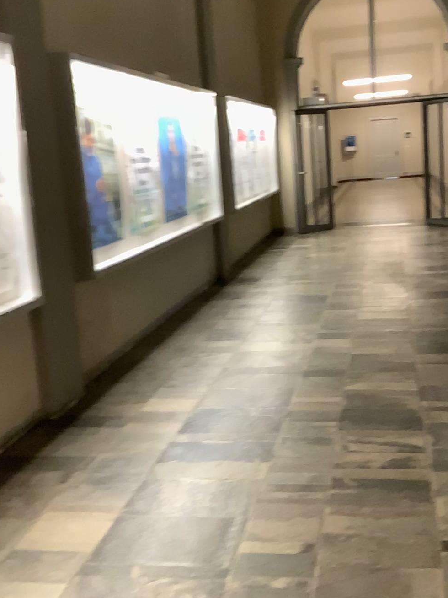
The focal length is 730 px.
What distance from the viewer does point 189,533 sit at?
3.04m

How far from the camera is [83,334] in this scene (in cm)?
476

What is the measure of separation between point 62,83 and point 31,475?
2322mm

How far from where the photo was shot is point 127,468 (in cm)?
373

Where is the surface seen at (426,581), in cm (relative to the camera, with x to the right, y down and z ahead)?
(70, 97, 256)

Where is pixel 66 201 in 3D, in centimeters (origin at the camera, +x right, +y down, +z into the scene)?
(-97, -61, 455)

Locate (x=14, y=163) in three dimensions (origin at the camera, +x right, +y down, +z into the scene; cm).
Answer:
(-117, -76, 412)

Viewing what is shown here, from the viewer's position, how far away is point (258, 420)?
13.8 ft

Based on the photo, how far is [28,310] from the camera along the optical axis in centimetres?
431

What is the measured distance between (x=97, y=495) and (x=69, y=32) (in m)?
2.87

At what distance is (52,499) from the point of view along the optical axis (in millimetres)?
3481

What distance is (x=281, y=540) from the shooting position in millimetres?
2915

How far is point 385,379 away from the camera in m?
4.66

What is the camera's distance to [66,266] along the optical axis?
456 centimetres

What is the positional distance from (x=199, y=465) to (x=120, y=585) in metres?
1.02
